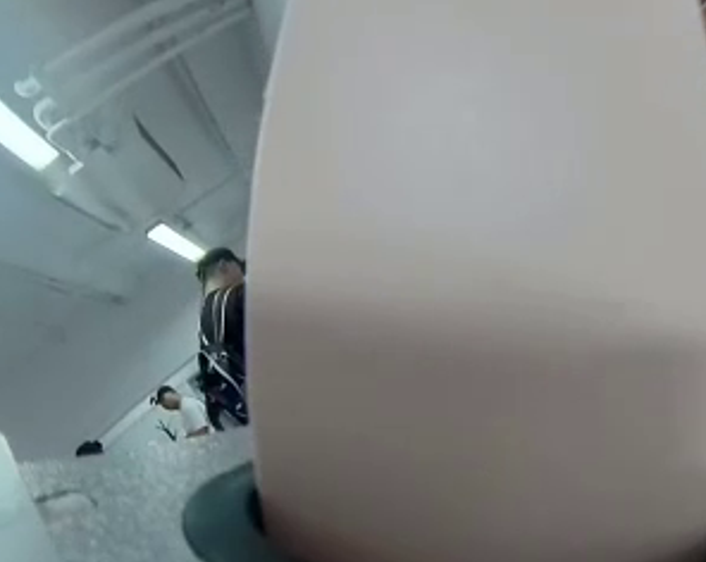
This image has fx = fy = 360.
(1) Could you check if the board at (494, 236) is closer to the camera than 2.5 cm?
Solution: no
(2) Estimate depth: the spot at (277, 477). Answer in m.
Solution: 0.071 m
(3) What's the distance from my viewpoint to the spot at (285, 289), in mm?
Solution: 66 mm
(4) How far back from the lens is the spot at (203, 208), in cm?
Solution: 448.8 cm
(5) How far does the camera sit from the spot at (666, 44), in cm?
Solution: 3.9 cm
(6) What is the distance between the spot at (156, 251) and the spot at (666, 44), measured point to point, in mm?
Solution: 4631 mm
